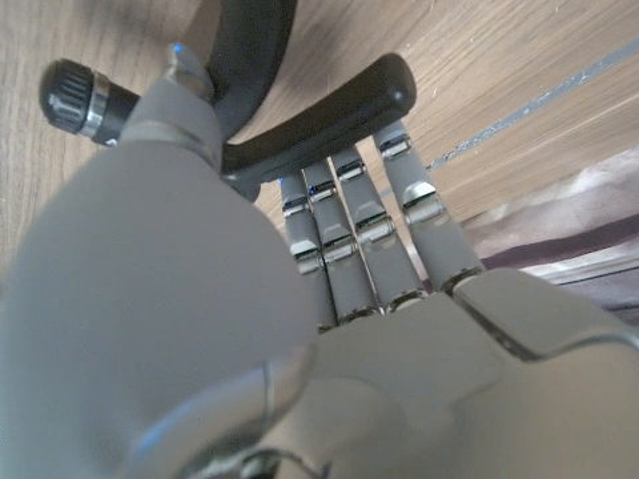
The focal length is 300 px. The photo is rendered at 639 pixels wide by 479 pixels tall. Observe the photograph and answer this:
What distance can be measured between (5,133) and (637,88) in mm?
509

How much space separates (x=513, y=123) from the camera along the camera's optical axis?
0.932 ft

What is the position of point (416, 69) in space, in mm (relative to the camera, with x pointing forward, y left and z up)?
(207, -68, 109)

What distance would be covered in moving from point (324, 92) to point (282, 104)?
3.0cm

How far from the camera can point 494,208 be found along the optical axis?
51.0cm

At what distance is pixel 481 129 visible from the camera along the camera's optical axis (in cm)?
28.6

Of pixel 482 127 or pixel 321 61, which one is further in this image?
pixel 482 127

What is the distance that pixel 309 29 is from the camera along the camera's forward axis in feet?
0.557

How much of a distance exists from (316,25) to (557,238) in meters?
0.476

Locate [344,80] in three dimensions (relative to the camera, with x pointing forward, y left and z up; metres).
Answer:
(0.205, -0.018, 0.100)

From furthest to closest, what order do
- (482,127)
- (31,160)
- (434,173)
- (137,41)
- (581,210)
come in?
(581,210), (434,173), (482,127), (31,160), (137,41)

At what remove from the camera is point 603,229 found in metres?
0.412

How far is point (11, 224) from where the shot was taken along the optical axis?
0.993ft

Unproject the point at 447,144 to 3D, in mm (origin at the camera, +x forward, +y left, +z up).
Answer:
(301, -134, 90)

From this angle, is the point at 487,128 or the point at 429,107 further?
the point at 487,128

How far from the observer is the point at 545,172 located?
16.20 inches

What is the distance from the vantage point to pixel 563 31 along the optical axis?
195mm

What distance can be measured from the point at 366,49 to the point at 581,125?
287 mm

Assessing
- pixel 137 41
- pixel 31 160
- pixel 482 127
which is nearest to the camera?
pixel 137 41

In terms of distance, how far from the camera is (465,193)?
0.429 metres

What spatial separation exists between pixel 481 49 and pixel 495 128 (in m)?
0.113

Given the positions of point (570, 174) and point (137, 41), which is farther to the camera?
point (570, 174)
